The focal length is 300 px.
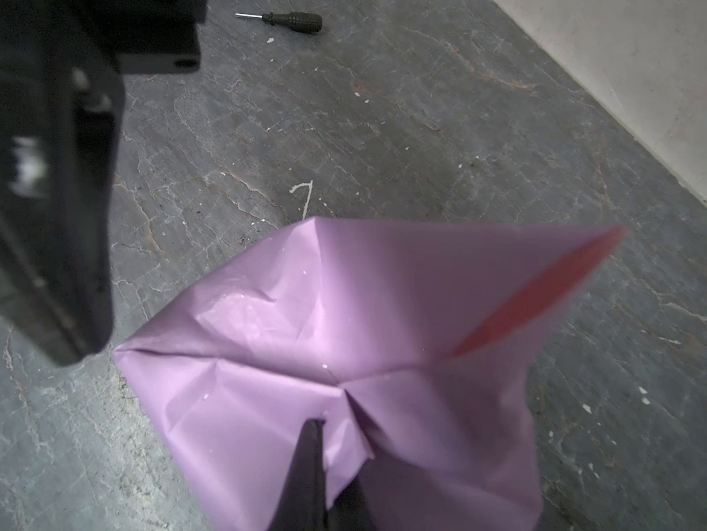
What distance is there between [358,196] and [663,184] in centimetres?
33.9

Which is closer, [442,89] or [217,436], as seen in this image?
[217,436]

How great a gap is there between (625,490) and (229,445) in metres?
0.294

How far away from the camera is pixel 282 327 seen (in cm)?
10.3

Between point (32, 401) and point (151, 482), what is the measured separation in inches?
4.03

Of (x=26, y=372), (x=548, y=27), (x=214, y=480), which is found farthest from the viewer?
(x=548, y=27)

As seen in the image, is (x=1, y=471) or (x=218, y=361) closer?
(x=218, y=361)

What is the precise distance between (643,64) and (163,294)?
22.29 inches

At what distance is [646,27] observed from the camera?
371 millimetres

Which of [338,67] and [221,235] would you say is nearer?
[221,235]

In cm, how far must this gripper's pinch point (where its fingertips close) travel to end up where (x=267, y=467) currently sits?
1.8

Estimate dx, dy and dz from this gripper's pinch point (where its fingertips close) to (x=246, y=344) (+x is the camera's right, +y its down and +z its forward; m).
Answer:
(-0.027, -0.025, 0.007)

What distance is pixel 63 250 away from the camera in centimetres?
5.9

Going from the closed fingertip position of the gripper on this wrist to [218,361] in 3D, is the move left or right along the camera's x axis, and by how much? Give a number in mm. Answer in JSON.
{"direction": "left", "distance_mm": 34}

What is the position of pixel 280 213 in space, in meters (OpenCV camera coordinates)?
(-0.070, -0.045, 0.272)

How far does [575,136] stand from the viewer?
37.0cm

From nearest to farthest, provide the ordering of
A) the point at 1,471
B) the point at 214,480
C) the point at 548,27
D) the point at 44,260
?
the point at 44,260
the point at 214,480
the point at 1,471
the point at 548,27

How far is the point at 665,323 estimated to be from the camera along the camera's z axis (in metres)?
0.296

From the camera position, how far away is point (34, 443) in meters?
0.178

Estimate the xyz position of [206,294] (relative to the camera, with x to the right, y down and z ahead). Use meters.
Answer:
(-0.055, 0.010, 0.106)

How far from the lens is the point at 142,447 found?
18.9 cm

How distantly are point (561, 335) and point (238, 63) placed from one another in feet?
1.379

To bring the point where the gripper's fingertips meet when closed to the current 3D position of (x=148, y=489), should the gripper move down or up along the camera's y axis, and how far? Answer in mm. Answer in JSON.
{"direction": "down", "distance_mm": 87}

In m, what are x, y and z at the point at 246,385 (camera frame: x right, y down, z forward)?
(-0.035, 0.036, 0.093)

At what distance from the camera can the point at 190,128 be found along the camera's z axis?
0.290m

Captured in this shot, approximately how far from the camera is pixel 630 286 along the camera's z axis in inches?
12.01

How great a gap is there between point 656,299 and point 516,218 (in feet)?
0.451
